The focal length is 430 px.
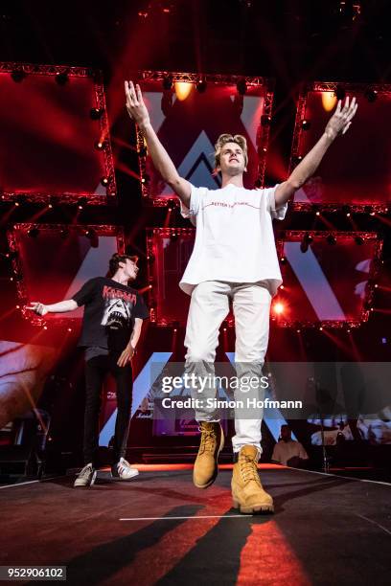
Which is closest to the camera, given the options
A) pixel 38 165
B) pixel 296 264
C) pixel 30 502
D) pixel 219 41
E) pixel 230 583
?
pixel 230 583

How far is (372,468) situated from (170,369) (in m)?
5.28

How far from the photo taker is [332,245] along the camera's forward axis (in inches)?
338

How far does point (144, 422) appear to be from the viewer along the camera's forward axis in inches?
429

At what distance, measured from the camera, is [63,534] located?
1.45 meters

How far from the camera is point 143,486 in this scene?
2926 millimetres

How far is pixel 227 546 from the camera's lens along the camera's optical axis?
1269 mm

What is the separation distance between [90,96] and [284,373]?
28.3 ft

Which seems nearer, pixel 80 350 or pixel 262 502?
pixel 262 502

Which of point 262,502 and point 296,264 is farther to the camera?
point 296,264

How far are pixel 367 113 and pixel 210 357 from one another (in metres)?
5.62

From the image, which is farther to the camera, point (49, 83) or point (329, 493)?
point (49, 83)

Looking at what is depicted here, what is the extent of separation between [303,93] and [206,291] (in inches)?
188

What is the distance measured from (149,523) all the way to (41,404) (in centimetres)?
879

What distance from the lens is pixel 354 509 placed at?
1.79m

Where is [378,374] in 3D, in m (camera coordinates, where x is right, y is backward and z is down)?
(4.84, -11.46, 2.17)

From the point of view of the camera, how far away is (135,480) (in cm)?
348

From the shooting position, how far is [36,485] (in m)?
2.99

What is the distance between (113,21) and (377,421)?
1007 centimetres

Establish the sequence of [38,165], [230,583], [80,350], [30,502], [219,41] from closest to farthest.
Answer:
[230,583] < [30,502] < [219,41] < [38,165] < [80,350]

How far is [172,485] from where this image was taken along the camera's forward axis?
2.95 m

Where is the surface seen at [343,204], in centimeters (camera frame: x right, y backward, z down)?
(255, -744, -152)

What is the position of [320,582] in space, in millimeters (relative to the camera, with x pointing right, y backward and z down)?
(287, -993, 665)
